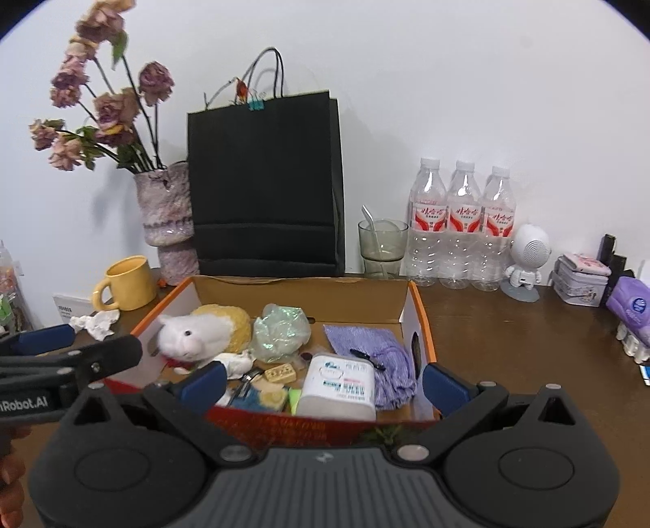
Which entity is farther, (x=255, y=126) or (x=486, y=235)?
(x=486, y=235)

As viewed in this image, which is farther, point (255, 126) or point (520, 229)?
point (520, 229)

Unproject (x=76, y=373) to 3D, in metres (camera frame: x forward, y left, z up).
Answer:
(0.100, 0.115, -0.037)

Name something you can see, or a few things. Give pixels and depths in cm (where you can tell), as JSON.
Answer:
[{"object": "crumpled clear bag", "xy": [280, 331]}, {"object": "glass", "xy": [382, 248]}, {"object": "crumpled white tissue", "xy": [96, 323], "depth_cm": 42.1}, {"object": "white packet", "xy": [341, 382], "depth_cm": 25.2}, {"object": "purple cloth", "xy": [374, 349], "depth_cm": 34.8}, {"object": "purple pack", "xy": [632, 307]}]

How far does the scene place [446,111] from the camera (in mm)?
416

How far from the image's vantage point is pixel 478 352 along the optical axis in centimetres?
36.2

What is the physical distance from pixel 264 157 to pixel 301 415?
363 mm

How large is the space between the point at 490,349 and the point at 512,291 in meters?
0.185

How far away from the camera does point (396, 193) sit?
51.1 centimetres

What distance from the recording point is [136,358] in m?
0.144

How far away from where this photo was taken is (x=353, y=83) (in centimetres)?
42.5

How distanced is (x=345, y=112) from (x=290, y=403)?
46.0cm

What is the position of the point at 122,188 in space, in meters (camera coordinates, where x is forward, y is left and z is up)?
(0.610, 0.521, 0.267)

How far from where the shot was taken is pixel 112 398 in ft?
0.218

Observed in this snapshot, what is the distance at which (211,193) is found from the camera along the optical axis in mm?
457

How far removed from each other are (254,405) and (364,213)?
0.394 metres

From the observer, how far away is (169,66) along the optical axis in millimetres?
441
